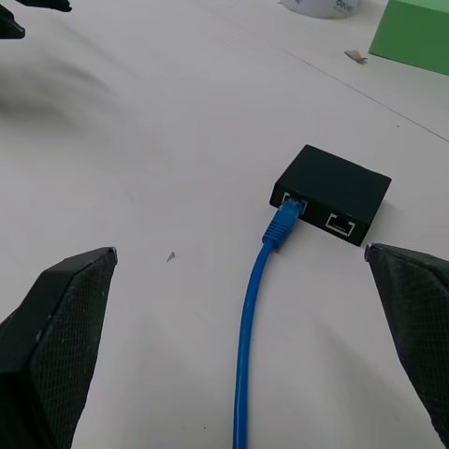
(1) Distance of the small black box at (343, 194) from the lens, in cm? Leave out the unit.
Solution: 19.4
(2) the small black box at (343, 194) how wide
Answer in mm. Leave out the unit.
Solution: 51
